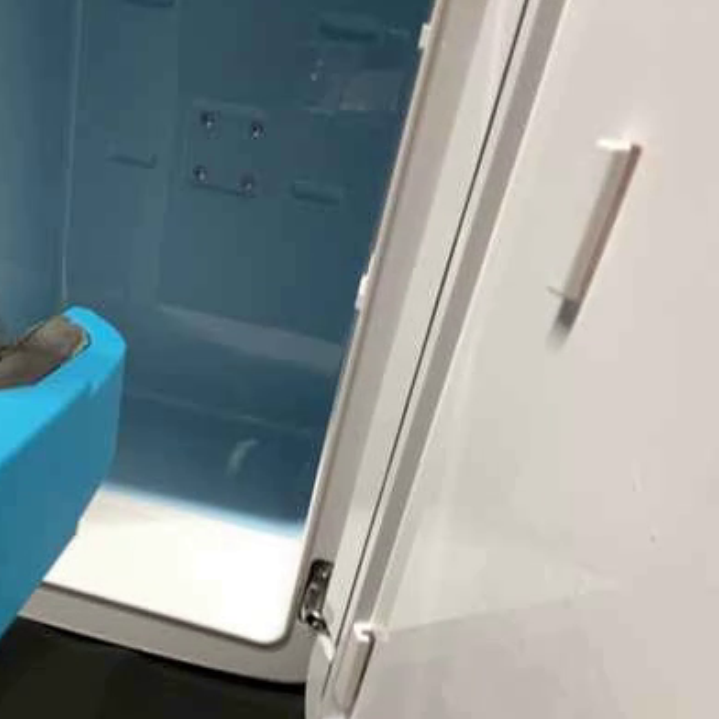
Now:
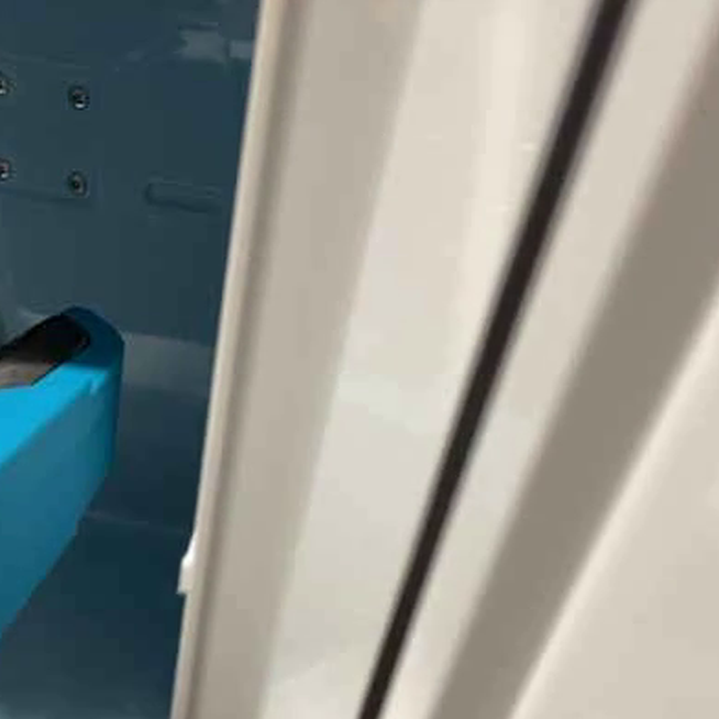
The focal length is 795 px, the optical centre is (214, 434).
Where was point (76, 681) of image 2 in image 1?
[227, 495]
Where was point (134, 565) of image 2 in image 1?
[258, 445]
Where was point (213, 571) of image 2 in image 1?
[374, 293]
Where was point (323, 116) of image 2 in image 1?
[439, 94]
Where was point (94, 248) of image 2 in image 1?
[253, 225]
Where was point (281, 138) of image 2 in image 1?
[423, 103]
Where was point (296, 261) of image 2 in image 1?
[424, 147]
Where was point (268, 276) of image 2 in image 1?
[413, 154]
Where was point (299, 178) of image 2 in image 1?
[428, 116]
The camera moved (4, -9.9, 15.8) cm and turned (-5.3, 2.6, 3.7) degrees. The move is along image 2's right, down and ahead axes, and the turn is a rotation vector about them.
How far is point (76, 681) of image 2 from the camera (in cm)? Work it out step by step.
Same point in image 1: (227, 495)
Lens distortion: small
Corrected for the turn = (227, 495) rotated by (5.3, -2.6, -3.7) degrees = (192, 422)
Parallax in y = 422 - 681 = -259 px
Pixels from centre = 422 - 434 = -12 px
Depth = (focal length · move down - pixels from centre · move ahead) / parallax = (795 · (-9.9) - (-12) · 15.8) / (-259) = (-7870.5 - (-189.6)) / (-259) = -7680.9 / (-259) = 29.7 cm
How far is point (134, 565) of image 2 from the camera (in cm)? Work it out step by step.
Same point in image 1: (258, 445)
Lens distortion: small
Corrected for the turn = (258, 445) rotated by (5.3, -2.6, -3.7) degrees = (220, 370)
Parallax in y = 370 - 565 = -195 px
Pixels from centre = 370 - 434 = -64 px
Depth = (focal length · move down - pixels from centre · move ahead) / parallax = (795 · (-9.9) - (-64) · 15.8) / (-195) = (-7870.5 - (-1011.2)) / (-195) = -6859.3 / (-195) = 35.2 cm
